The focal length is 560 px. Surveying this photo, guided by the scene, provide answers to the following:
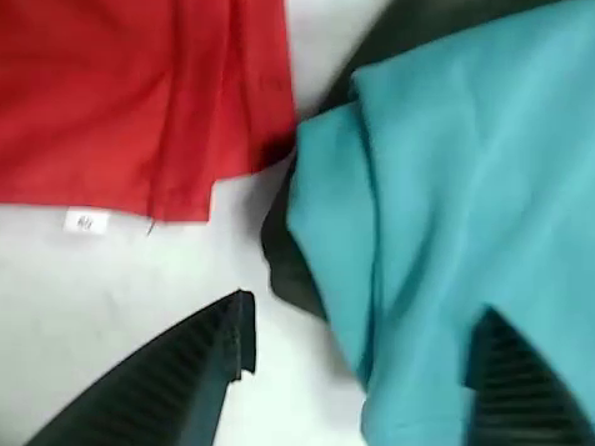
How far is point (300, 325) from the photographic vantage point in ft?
0.747

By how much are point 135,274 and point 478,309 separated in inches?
4.99

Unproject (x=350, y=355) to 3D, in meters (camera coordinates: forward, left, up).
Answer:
(0.191, -0.018, -0.045)

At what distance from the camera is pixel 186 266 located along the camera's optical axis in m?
0.217

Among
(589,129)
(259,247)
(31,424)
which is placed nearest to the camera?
(589,129)

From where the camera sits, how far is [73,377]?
23.6 cm

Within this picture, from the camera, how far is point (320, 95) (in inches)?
7.63

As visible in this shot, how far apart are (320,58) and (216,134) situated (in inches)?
1.71

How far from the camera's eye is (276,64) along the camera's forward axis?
0.188 m

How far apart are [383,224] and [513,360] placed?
0.057 m

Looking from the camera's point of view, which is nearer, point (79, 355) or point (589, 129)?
point (589, 129)

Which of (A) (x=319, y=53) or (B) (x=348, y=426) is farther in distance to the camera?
(B) (x=348, y=426)

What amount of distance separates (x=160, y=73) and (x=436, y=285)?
0.114 m

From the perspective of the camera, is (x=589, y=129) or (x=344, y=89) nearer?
(x=589, y=129)

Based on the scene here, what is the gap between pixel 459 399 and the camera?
0.192m

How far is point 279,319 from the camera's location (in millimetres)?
226

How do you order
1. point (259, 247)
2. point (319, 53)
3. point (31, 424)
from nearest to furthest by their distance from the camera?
1. point (319, 53)
2. point (259, 247)
3. point (31, 424)

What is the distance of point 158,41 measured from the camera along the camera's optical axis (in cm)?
18.7

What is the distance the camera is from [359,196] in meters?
0.155

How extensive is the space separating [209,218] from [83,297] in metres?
0.065

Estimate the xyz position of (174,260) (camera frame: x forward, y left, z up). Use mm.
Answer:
(216, 48, -15)

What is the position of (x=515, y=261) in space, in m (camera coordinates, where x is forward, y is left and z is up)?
(0.169, -0.064, -0.011)

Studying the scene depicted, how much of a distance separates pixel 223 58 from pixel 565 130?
4.21 inches
